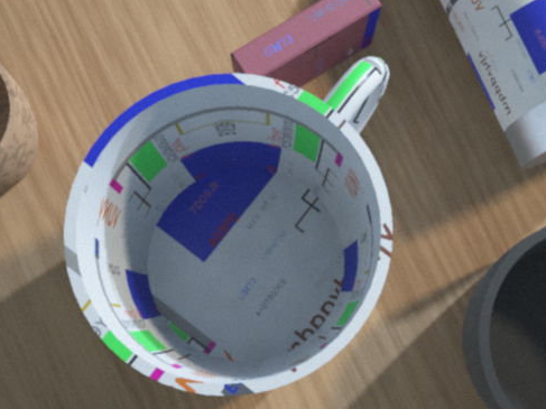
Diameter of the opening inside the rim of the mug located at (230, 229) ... 8.3 cm
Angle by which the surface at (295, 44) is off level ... 0 deg
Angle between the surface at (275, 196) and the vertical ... 90 deg
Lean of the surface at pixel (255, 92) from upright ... 0 deg
